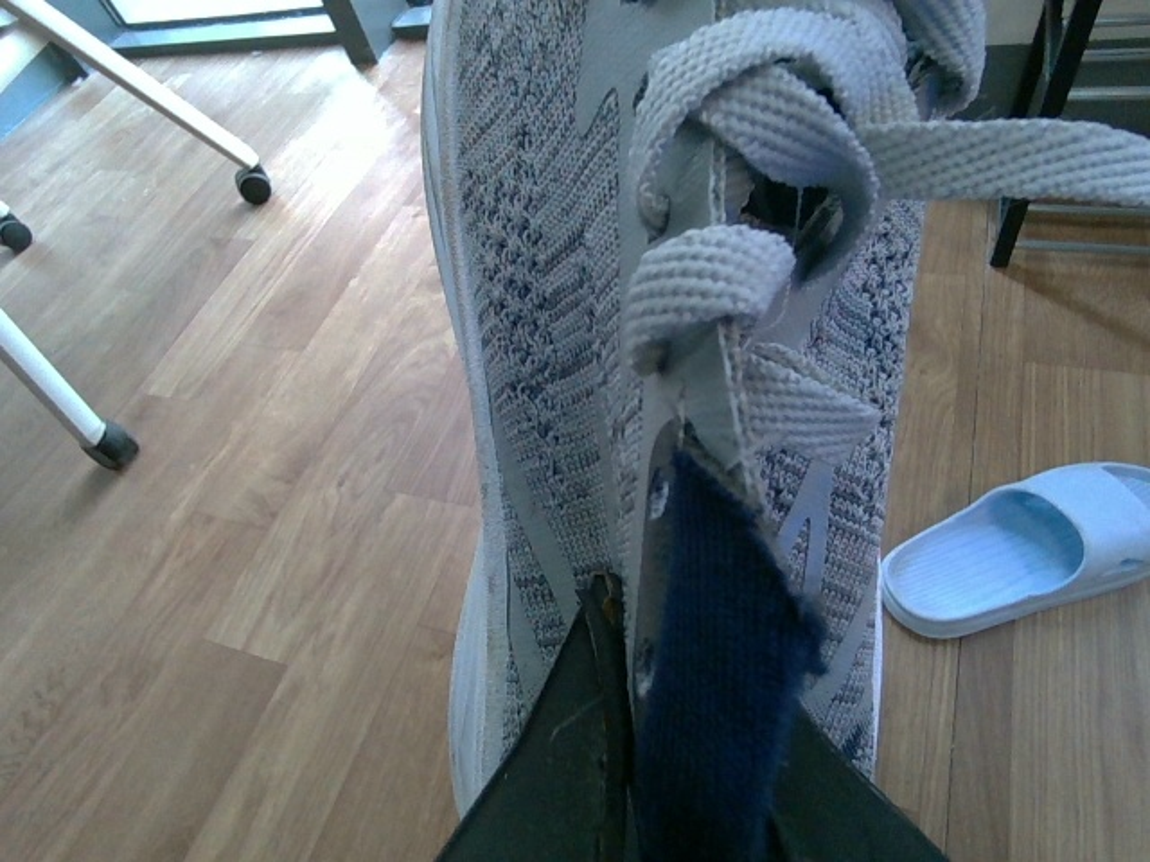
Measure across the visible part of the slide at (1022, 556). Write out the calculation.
Actual size ≈ 10.8 cm
Edges: (1001, 486), (1039, 611)
Size in pixels = √((1039 - 1001)² + (611 - 486)²) = 131 px
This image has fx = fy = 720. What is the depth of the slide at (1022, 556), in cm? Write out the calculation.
Depth = focal length · actual size / size in pixels = 720 · 10.8 / 131 = 59.4 cm
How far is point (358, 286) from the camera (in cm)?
104.2
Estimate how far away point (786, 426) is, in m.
0.075
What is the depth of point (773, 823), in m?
0.058
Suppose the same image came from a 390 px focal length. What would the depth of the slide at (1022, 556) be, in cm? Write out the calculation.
Depth = focal length · actual size / size in pixels = 390 · 10.8 / 131 = 32.2 cm
